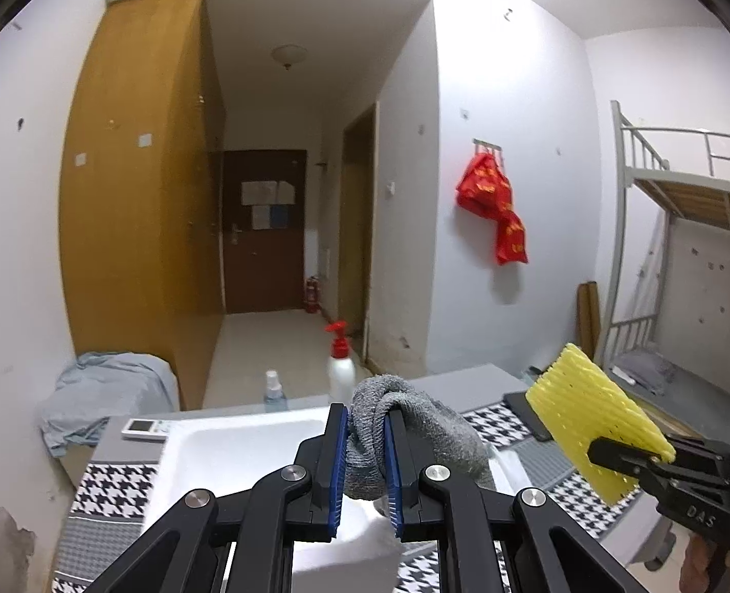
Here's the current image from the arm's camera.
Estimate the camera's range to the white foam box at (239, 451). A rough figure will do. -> 268 millimeters
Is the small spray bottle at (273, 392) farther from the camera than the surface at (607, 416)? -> Yes
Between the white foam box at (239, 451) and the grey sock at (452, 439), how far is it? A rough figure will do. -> 237 millimeters
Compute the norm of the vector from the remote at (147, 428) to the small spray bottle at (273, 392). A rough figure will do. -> 267 millimeters
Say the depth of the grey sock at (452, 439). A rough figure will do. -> 124 millimeters
